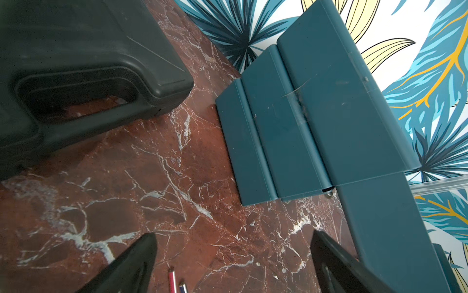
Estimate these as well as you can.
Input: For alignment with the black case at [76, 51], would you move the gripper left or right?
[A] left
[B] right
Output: A
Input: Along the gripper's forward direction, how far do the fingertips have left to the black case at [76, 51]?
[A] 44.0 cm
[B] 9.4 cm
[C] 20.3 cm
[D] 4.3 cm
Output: B
